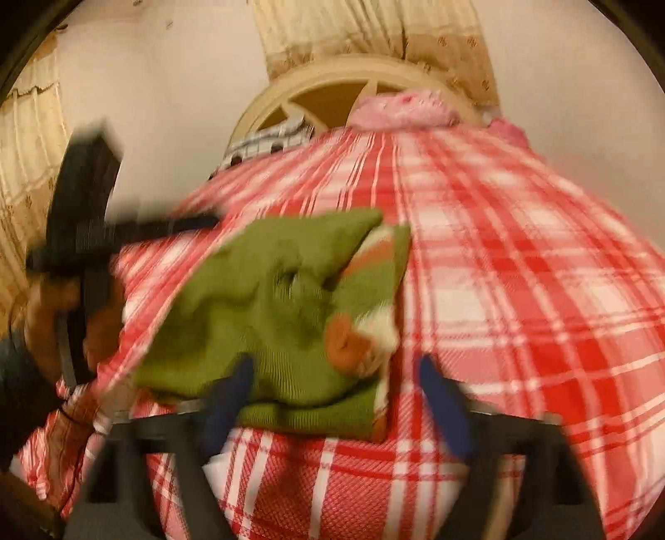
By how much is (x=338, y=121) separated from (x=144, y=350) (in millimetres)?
1663

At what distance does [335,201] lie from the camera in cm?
41.6

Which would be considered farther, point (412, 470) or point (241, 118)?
point (241, 118)

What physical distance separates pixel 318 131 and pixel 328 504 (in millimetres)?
1804

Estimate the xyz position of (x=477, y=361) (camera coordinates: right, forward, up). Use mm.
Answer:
(92, 143, -48)

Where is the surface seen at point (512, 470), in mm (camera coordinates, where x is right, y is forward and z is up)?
(88, 78, -91)

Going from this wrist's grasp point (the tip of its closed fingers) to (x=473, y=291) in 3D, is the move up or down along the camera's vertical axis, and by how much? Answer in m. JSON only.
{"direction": "up", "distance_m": 0.032}

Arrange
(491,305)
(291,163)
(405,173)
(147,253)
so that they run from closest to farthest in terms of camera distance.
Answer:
(491,305), (405,173), (147,253), (291,163)

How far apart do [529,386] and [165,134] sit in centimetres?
255.6

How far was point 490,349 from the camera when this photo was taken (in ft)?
0.481

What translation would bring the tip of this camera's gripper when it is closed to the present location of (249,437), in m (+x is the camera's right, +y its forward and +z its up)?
(-0.055, 0.005, -0.058)

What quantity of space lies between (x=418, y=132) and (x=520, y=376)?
1.070m

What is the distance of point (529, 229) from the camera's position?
23.7 cm

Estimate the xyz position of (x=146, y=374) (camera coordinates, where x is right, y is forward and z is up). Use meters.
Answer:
(-0.146, 0.148, -0.067)

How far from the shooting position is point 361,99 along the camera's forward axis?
1.264 m

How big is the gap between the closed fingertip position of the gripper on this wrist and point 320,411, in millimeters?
34

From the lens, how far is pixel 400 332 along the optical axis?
0.180m

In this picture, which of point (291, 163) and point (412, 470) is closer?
point (412, 470)

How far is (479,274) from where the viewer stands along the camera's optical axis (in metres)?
0.209

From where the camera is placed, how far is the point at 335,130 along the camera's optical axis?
145.1cm

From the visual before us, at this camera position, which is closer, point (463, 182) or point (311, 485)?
point (311, 485)

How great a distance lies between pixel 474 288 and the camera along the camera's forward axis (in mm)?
198

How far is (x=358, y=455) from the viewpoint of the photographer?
0.115 m

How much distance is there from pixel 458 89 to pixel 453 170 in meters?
1.318

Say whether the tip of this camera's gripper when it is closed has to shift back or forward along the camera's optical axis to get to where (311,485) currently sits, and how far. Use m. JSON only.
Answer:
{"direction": "back", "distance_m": 0.025}

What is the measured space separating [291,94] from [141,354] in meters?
1.742

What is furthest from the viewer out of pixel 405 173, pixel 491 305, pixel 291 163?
pixel 291 163
